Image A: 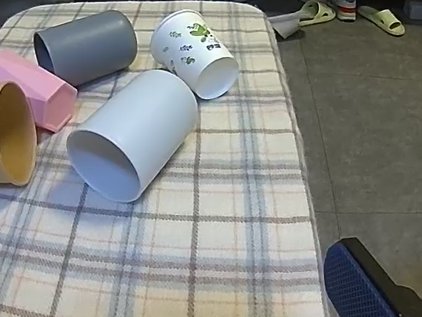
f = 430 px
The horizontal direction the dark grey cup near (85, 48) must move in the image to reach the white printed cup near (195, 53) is right.
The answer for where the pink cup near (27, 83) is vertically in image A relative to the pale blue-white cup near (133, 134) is up.
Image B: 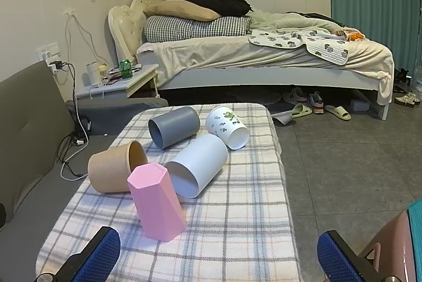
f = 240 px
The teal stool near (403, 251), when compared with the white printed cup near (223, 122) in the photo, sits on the right.
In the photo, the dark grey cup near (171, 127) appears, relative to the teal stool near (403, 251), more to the left.
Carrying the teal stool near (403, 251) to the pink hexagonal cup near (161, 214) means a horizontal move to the left in the frame.
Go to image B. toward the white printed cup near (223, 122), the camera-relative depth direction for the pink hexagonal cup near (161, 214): farther
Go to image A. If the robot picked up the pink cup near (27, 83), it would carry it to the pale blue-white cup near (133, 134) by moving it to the right in the frame.
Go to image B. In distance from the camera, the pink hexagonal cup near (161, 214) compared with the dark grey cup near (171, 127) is closer.
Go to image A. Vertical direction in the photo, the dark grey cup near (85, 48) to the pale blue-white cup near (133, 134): down.
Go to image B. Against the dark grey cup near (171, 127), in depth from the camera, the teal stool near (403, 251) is closer.
